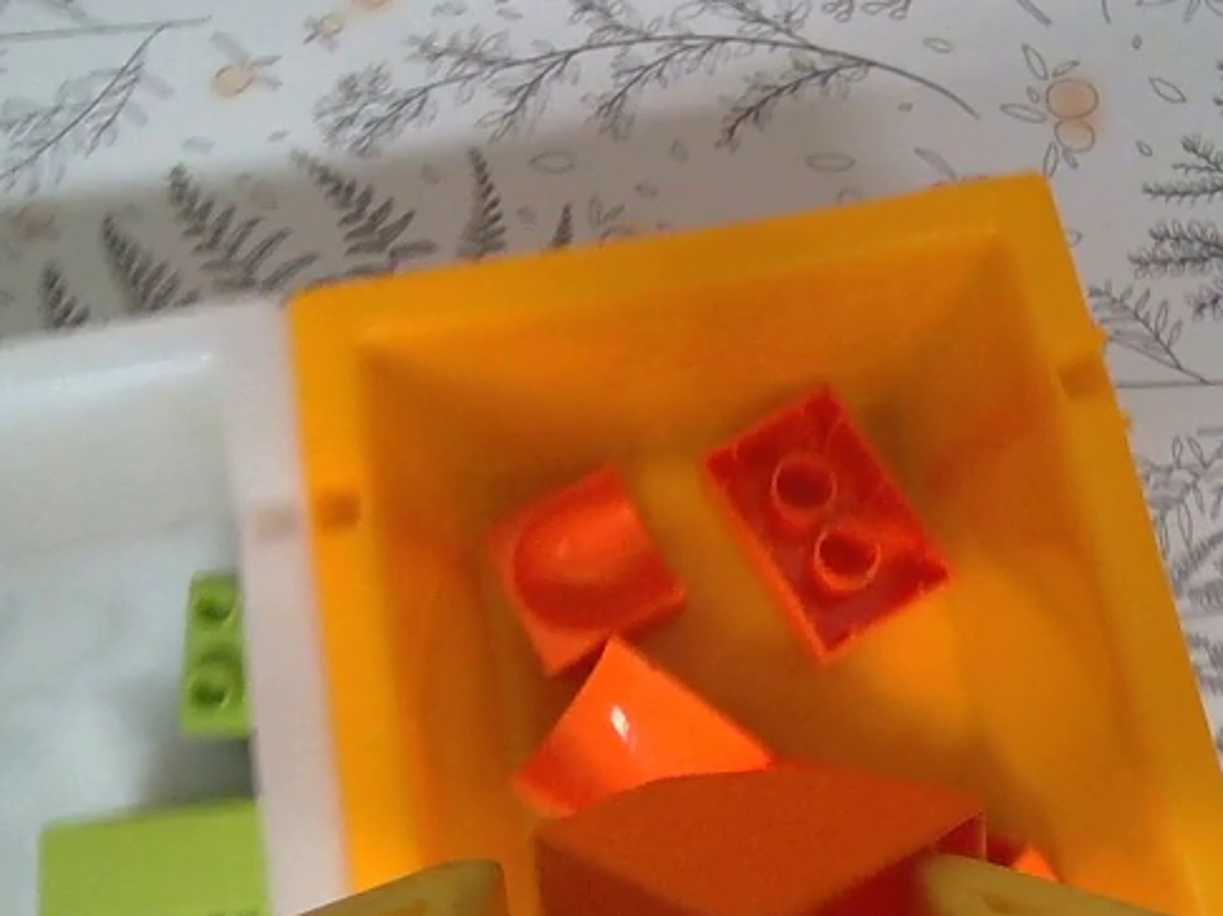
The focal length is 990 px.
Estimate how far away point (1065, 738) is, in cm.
16.4
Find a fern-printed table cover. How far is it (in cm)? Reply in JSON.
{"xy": [139, 114], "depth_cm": 23.9}
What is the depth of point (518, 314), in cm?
14.8
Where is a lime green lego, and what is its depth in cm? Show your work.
Position in the image: (213, 667)
Opposite edges: (216, 574), (216, 738)
Size in pixels = 738 - 574 = 164 px
Physical size: about 3.2 cm
Distance = focal length * physical size / size in pixels = 990 * 3.2 / 164 = 19.3 cm
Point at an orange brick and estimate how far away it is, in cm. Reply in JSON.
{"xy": [727, 909], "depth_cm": 7.7}
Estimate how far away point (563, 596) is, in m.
0.20
